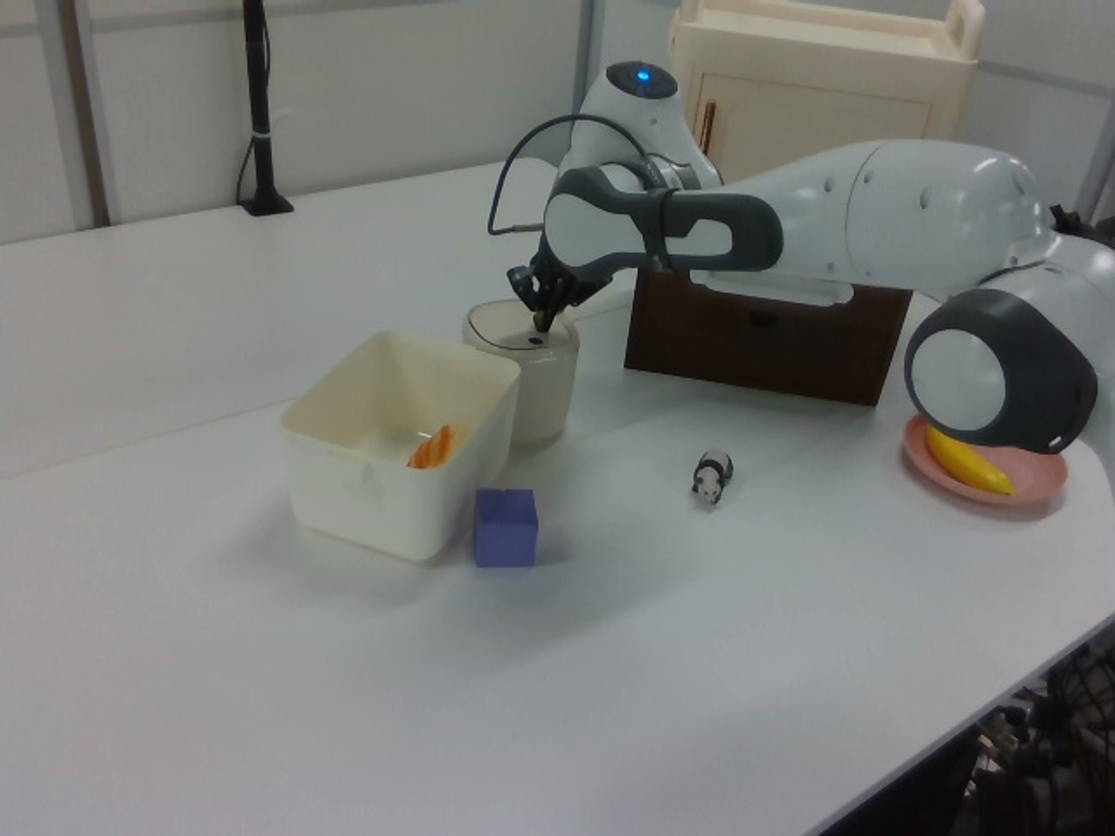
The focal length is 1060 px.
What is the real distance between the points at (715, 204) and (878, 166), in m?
0.127
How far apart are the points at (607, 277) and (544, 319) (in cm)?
8.9
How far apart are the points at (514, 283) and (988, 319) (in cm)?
59.9
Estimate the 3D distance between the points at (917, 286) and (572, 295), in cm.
49.8
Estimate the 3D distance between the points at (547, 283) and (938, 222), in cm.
53.3
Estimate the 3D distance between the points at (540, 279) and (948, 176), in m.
0.533
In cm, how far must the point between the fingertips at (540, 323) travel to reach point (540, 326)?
1.6
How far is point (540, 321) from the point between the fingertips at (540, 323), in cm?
1.8
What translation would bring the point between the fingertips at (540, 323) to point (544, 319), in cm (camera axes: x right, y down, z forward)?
0.4, -0.2, -2.5
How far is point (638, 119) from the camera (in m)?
0.969
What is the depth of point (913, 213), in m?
0.728
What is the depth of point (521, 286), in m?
1.164
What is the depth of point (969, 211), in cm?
70.3
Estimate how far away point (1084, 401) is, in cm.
64.3
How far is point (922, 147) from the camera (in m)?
0.749
